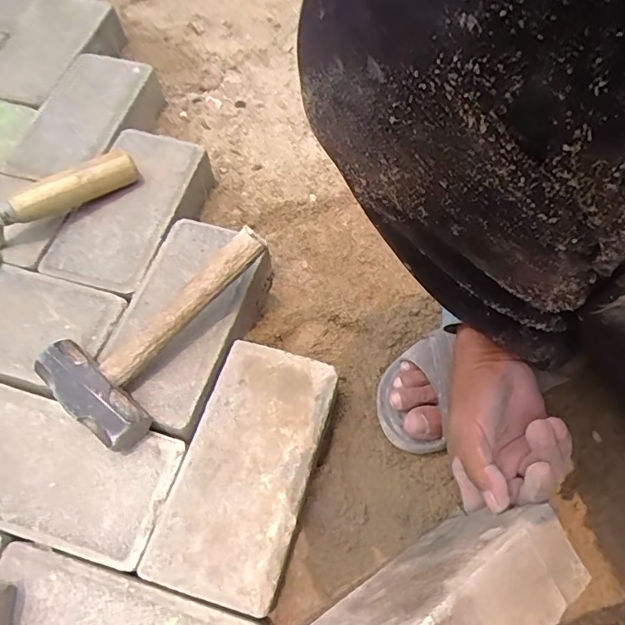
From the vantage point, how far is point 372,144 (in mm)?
154

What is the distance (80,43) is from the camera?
2.193 feet

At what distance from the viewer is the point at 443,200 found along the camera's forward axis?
165 mm

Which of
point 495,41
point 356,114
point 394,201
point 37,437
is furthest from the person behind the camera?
point 37,437

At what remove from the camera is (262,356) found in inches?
17.64

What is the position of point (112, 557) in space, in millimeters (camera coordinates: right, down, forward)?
(-153, 189, 377)

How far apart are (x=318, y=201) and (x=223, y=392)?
11.05 inches

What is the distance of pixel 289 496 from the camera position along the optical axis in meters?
0.393

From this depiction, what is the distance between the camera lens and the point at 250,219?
1.938 feet

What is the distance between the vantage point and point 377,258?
22.04 inches

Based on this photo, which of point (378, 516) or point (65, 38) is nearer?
point (378, 516)

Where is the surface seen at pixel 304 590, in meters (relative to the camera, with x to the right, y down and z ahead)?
(-0.006, 0.235, 0.410)

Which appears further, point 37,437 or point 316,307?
point 316,307

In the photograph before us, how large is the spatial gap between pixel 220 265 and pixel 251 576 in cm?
24.7

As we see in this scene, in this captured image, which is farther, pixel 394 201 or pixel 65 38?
pixel 65 38

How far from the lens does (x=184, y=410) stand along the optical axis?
42.0cm

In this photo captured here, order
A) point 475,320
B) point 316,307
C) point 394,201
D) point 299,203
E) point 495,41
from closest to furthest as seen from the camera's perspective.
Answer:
point 495,41 → point 394,201 → point 475,320 → point 316,307 → point 299,203

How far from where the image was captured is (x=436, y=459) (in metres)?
0.450

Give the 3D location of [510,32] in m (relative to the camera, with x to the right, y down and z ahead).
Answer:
(0.046, -0.064, 0.113)

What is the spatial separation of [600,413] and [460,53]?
1.515 ft

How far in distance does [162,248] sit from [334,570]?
343 mm

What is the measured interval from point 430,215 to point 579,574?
11.24 inches

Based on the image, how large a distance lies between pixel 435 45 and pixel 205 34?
76.1 centimetres
